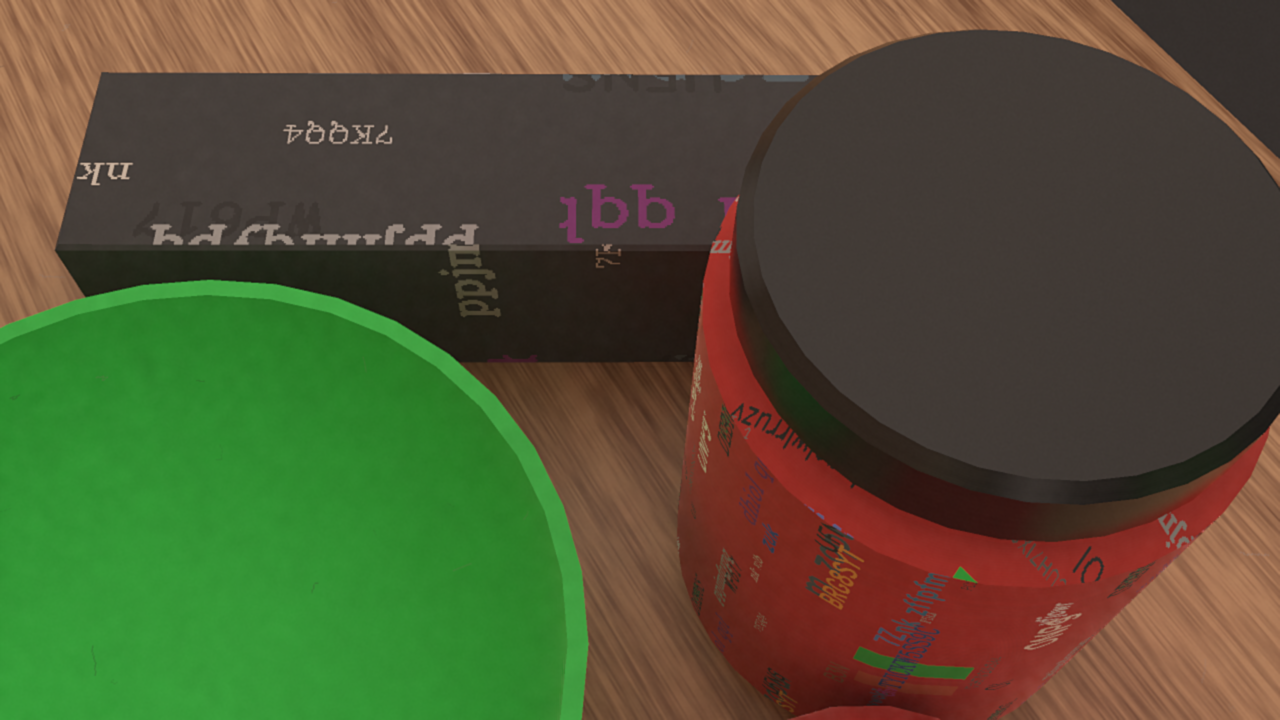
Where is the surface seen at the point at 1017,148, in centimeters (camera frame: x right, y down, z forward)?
(4.9, -2.7, 16.5)

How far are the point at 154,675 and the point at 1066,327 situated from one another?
0.557 feet

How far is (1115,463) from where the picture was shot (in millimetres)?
143

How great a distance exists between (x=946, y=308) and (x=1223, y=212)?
4.0cm

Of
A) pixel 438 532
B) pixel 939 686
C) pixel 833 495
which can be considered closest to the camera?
pixel 833 495

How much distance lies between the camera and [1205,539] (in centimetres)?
25.2

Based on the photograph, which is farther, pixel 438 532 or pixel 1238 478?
pixel 438 532

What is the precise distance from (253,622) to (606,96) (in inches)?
4.72

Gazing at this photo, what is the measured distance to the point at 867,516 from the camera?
0.519ft

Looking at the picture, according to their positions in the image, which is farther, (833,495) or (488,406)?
(488,406)

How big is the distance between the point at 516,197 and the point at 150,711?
4.45 inches

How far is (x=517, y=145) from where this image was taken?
0.24 m

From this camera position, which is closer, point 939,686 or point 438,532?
point 939,686

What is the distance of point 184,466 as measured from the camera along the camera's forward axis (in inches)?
9.31

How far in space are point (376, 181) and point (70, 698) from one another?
108 mm

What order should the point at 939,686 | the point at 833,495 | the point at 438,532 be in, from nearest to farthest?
the point at 833,495 < the point at 939,686 < the point at 438,532

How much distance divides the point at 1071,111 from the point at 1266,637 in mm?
128

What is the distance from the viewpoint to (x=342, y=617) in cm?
23.6

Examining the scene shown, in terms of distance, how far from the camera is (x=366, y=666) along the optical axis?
231mm

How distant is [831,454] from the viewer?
15.4 centimetres

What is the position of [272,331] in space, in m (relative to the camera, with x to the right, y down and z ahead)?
(-0.064, -0.005, 0.221)

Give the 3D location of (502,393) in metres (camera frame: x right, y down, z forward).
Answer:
(-0.029, 0.007, 0.265)

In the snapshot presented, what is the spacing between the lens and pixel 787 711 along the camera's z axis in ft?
0.77
